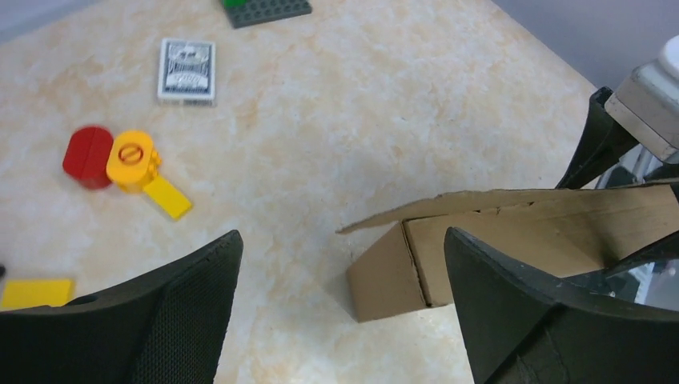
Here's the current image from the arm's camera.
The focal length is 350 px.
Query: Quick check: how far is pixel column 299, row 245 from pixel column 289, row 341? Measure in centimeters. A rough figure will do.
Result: ~10 centimeters
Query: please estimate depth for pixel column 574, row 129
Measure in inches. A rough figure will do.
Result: ~24 inches
